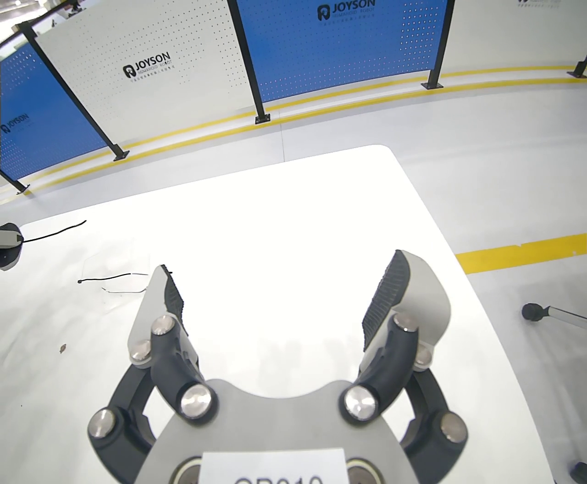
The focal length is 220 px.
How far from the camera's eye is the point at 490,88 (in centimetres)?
163.0

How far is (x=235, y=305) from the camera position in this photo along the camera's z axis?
0.300 metres

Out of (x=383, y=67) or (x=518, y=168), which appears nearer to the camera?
(x=518, y=168)

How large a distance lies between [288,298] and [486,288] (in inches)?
39.16

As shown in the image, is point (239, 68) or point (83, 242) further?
point (239, 68)

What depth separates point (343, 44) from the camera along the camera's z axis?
136.1 cm

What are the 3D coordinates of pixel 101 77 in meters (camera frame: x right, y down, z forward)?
(-1.063, -0.917, 1.175)

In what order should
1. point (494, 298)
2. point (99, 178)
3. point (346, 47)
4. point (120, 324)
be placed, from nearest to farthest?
point (120, 324)
point (494, 298)
point (346, 47)
point (99, 178)

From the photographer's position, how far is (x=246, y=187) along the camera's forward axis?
1.467 ft

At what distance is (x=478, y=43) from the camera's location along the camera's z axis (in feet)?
5.109

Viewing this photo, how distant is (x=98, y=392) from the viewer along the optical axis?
26.6 cm

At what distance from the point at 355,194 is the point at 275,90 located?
1.455 metres

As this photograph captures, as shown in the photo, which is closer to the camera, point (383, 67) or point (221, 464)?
point (221, 464)

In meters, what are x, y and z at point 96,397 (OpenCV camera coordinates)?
(-0.241, 0.205, 0.263)

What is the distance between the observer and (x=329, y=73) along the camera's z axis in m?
1.464

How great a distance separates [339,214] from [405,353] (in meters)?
0.298

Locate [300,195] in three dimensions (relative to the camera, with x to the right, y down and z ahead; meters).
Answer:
(0.023, -0.073, 0.399)

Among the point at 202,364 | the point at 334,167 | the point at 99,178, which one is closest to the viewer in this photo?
the point at 202,364

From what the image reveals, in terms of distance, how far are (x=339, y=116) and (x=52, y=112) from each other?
6.415 ft

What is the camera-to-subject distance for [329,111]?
1.676 metres

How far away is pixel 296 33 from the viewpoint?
1.253 metres

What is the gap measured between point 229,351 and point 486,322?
0.291 metres

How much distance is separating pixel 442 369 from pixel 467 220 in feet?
3.649
